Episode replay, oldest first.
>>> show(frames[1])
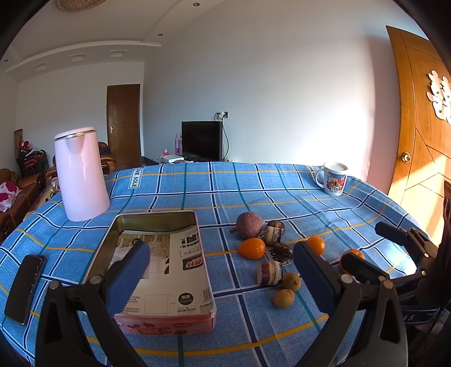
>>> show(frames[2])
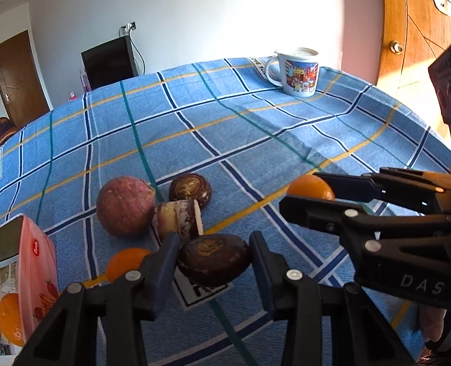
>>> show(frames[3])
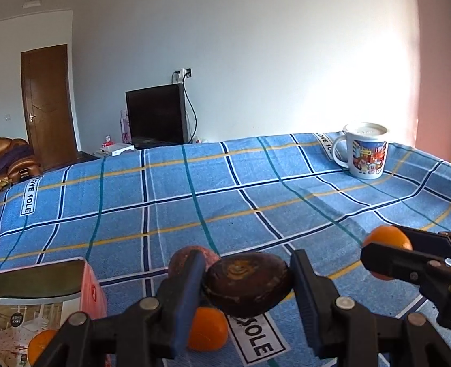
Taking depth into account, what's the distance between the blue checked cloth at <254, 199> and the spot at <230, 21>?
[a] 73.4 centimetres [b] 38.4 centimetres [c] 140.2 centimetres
c
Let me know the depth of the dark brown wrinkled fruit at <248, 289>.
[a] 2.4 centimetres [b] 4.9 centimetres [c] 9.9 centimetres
c
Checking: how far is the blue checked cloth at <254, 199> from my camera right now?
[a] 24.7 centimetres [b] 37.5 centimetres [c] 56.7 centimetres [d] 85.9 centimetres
b
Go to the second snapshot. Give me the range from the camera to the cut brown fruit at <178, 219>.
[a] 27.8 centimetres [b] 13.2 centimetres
b
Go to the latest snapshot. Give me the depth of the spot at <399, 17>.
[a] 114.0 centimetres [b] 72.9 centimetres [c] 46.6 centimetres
b
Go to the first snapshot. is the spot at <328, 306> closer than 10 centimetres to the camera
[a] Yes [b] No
a
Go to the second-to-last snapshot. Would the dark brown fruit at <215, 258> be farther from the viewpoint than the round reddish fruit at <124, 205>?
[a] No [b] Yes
a
